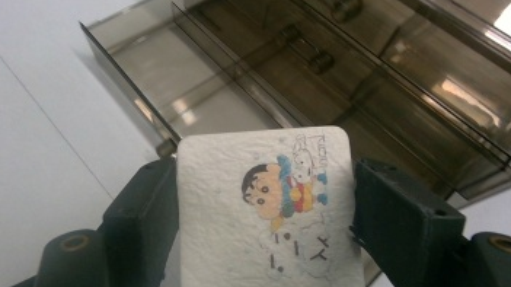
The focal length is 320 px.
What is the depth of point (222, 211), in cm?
8.6
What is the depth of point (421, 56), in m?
0.136
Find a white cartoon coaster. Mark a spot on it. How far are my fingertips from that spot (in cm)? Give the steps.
Where the fingertips would meet: pixel (263, 181), depth ≈ 11.2 cm
White cartoon coaster: pixel (271, 255), depth ≈ 8.4 cm
Ahead = object depth - fingertip depth = 8.4 - 11.2 = -2.8 cm
Right of the fingertips ≈ 0.0 cm
Down from the fingertips ≈ 1.8 cm
Distance = sqrt(ahead^2 + right^2 + down^2) = sqrt((-2.8)^2 + 0.0^2 + 1.8^2) = 3.3 cm
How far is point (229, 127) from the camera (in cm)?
20.6
